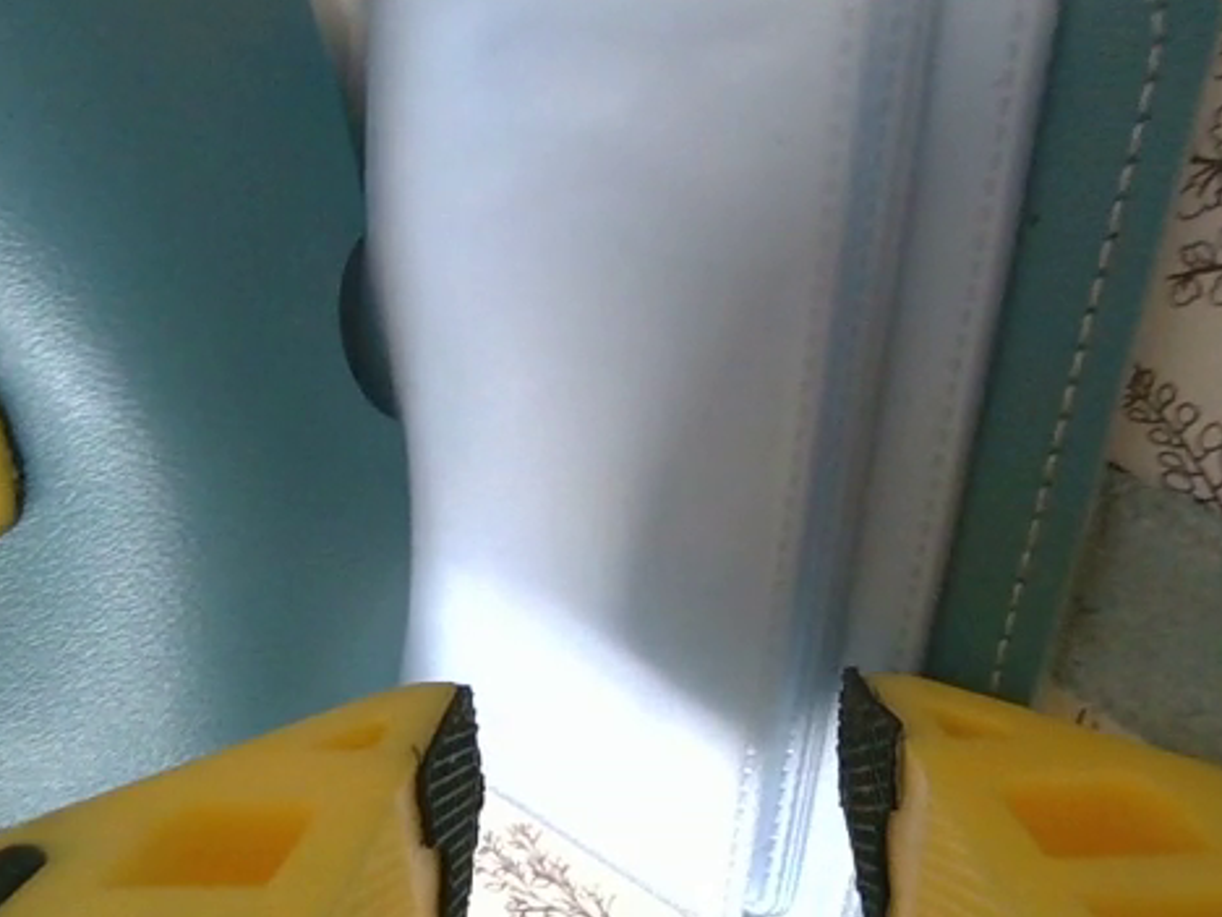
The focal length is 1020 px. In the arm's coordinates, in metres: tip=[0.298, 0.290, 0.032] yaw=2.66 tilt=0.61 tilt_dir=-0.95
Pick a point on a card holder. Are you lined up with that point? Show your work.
Card holder: pixel (643, 134)
Going straight down, the gripper lands at: (705, 682)
Error right in the image ≈ -0.004 m
Error up in the image ≈ 0.053 m
Image right, in the arm's axes = (cos(yaw), sin(yaw)) = (cos(2.66), sin(2.66)) = (-0.886, 0.463)
Image up, in the arm's axes = (-sin(yaw), cos(yaw)) = (-0.463, -0.886)
Move = error right × image right + error up × image up = -0.004 × (-0.886, 0.463) + 0.053 × (-0.463, -0.886) = (-0.021, -0.049) m
Goal = tip + move = (0.298, 0.290) + (-0.021, -0.049) = (0.277, 0.241) m
Length of the move = √((-0.021)² + (-0.049)²) = 0.053 m
Lined up (within 0.02 m)? 0.053 ≥ 0.02, so no
